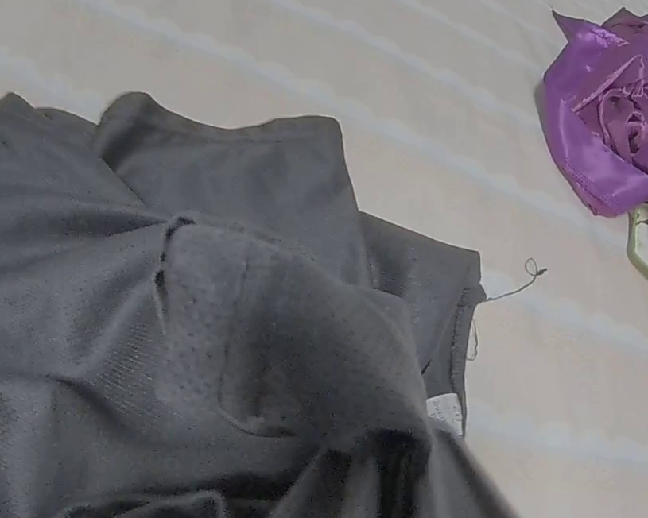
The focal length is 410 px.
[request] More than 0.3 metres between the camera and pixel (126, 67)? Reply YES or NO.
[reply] NO
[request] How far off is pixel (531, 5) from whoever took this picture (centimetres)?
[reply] Maybe 37.6 centimetres.
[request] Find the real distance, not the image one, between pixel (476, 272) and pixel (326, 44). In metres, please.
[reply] Best guess: 0.191 metres.
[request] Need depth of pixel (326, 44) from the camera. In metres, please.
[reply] I'd estimate 0.272 metres.
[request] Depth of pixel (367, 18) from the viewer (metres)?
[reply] 0.294 metres or so.
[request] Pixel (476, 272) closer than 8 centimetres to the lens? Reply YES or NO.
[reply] NO
